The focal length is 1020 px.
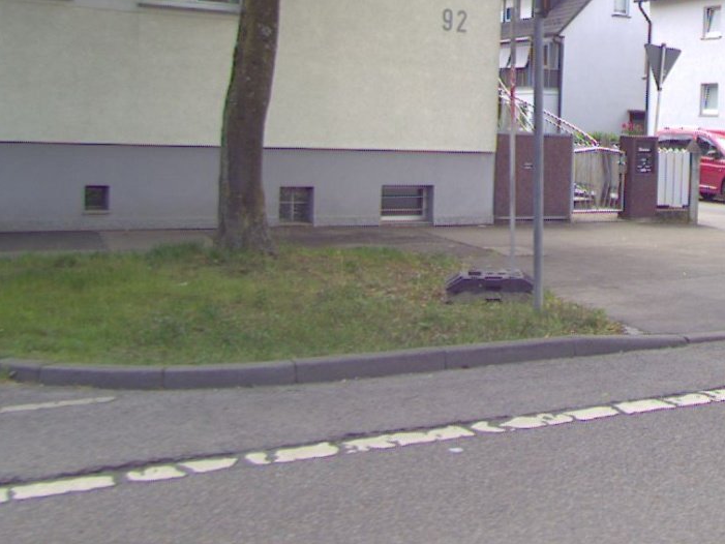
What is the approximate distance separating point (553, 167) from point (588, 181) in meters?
3.98

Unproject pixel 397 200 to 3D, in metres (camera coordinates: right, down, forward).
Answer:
(0.59, -1.13, 16.89)

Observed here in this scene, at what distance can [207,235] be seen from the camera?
483 inches

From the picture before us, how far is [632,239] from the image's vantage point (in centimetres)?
1279

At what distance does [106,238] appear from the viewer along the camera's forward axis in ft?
39.0

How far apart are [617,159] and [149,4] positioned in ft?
23.7

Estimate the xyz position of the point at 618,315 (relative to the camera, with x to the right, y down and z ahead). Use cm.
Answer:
(201, 35, 791)

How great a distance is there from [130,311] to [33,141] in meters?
5.49

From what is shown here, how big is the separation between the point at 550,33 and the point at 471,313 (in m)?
40.6

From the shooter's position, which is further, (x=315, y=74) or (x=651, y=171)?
(x=651, y=171)

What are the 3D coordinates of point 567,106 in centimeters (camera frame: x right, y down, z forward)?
(942, -734, 4630)

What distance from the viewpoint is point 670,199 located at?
16.4 metres

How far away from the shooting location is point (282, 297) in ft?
28.2

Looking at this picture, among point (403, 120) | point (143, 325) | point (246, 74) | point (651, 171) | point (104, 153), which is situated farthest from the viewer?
point (651, 171)

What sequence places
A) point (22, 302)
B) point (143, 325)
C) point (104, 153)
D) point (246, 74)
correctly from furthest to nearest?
point (104, 153)
point (246, 74)
point (22, 302)
point (143, 325)

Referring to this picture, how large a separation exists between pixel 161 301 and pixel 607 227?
7.60 metres

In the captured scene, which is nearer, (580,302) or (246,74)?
(580,302)

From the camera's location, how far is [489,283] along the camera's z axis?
8790mm

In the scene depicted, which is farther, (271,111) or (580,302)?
(271,111)

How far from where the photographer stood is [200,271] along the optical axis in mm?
9293

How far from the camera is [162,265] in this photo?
950 cm

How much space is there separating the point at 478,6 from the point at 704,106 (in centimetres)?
2383

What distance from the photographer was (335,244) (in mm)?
10803
